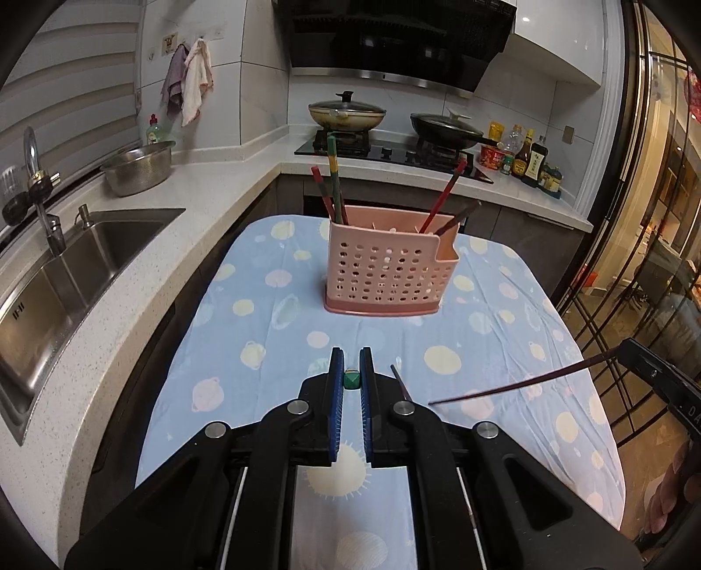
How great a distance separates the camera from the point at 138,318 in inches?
10.55

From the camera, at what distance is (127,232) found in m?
0.497

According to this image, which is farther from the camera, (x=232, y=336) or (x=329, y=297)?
(x=329, y=297)

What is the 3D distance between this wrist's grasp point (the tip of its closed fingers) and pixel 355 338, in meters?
0.240

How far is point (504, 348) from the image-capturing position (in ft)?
1.218

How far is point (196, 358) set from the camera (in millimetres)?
304

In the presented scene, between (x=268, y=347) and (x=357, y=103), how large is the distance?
3.315 feet

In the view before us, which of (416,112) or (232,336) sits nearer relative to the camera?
(232,336)

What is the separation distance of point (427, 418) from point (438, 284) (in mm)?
331

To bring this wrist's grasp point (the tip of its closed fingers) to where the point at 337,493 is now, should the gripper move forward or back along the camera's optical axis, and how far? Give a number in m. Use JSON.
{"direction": "forward", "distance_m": 0.078}

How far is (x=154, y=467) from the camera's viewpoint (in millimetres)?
184

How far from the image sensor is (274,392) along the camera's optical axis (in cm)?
28.9

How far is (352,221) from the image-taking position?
1.204 feet

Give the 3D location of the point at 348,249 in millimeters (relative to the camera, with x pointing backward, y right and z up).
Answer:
(-330, -3, 43)

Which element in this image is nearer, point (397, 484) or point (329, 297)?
point (397, 484)

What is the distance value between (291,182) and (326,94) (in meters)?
0.661

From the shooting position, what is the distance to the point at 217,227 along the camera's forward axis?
1.542 ft

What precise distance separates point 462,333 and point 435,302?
0.217 ft

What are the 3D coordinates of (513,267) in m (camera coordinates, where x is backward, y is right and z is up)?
(-0.560, 0.388, 0.041)

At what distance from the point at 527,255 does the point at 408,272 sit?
0.914m

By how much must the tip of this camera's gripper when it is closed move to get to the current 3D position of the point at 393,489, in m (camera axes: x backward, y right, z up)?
(-0.085, 0.043, -0.176)

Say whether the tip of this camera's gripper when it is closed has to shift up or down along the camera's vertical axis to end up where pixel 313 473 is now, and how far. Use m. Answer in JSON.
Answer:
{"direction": "down", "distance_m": 0.157}

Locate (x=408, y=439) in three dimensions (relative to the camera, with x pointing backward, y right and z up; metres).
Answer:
(-0.071, 0.018, -0.047)

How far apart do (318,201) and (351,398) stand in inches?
29.31

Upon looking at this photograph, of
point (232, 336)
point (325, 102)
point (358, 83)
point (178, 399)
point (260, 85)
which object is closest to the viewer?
point (178, 399)

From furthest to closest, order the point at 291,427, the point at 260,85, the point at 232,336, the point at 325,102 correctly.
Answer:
the point at 325,102, the point at 260,85, the point at 232,336, the point at 291,427

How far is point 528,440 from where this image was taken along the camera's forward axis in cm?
25.2
